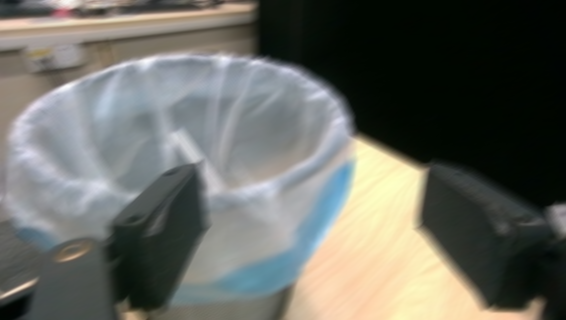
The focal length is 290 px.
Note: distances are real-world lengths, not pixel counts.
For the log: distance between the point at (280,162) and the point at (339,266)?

approximately 19.2 centimetres

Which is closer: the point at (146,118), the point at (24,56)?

the point at (146,118)

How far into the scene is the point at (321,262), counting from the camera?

approximately 43.2 centimetres

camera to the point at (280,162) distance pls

approximately 35.4 centimetres

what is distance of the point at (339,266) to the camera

approximately 42.8 centimetres

